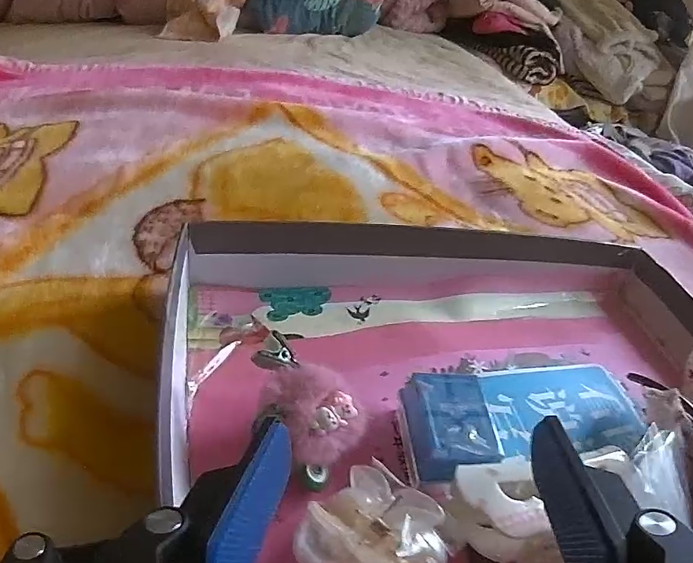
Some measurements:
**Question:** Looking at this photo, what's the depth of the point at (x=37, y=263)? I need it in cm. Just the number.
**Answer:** 23

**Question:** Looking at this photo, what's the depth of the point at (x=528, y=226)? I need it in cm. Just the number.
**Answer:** 38

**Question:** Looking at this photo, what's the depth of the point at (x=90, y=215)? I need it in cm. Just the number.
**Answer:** 28

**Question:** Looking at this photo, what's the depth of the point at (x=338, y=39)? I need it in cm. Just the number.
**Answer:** 102

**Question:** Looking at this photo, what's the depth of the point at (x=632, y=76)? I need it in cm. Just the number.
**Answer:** 134

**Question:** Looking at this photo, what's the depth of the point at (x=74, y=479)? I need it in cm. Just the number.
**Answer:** 15

